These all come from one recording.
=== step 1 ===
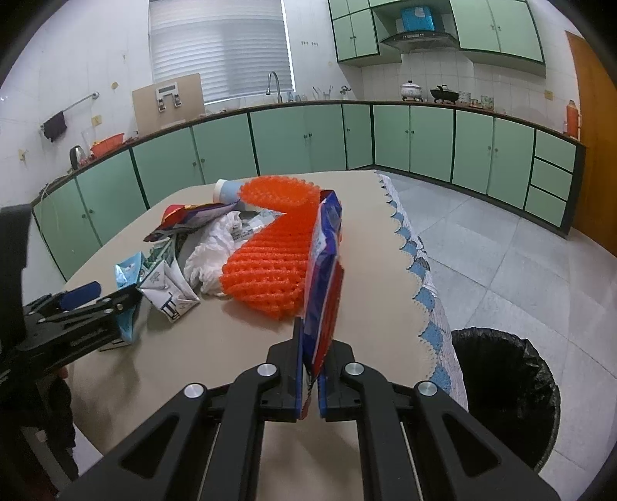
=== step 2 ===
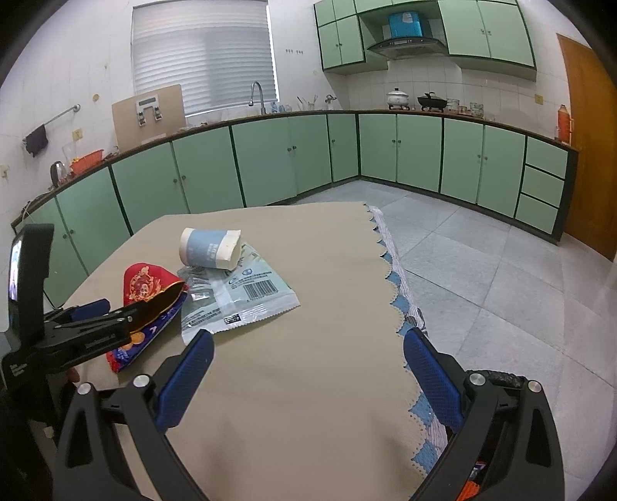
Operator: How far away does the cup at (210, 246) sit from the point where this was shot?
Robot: 26.0 centimeters.
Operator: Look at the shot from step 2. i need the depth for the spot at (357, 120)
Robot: 212.2 centimeters.
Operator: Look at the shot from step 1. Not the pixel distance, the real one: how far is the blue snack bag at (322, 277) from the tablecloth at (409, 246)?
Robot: 19.0 centimeters.
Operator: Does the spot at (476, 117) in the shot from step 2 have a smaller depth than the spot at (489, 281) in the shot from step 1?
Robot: Nope.
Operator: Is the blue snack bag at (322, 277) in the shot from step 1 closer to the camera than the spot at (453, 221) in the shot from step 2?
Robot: Yep.
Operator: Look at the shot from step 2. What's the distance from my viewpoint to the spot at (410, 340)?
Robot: 10.1 centimeters.
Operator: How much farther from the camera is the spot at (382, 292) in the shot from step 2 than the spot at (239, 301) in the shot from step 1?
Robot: 3.6 centimeters.
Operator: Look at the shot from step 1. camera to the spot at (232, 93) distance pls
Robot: 171.9 centimeters.
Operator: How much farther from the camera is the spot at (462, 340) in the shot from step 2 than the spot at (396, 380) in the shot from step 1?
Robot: 57.3 centimeters.
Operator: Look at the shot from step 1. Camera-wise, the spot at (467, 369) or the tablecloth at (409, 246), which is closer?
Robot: The tablecloth at (409, 246).
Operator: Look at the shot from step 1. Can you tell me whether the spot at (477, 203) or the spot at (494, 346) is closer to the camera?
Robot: The spot at (494, 346).
